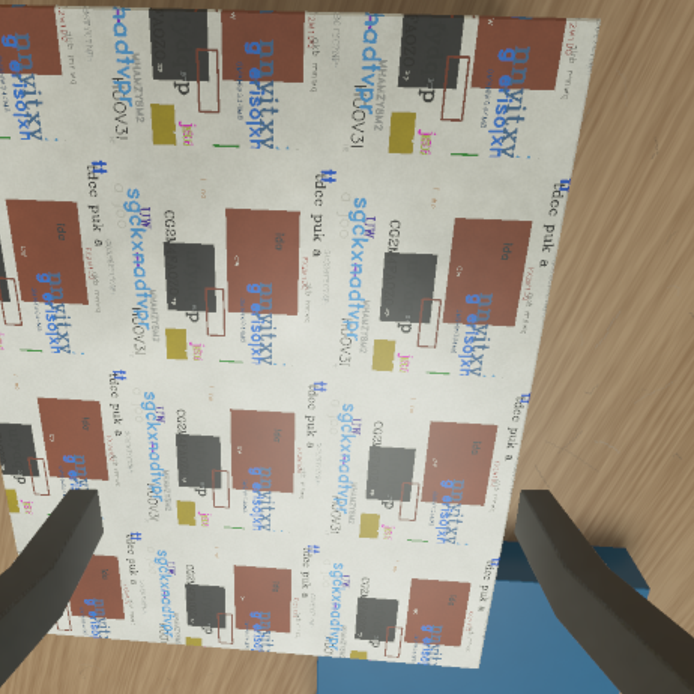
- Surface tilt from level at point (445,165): 0°
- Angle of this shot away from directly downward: 22°
